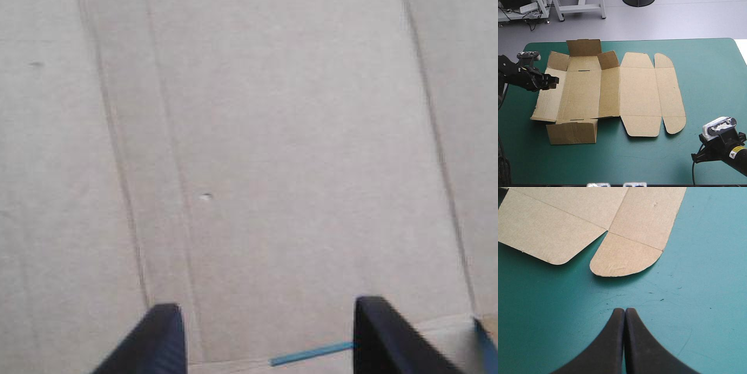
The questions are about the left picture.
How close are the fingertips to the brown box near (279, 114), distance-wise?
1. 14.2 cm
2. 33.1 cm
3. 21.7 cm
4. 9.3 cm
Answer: 3. 21.7 cm
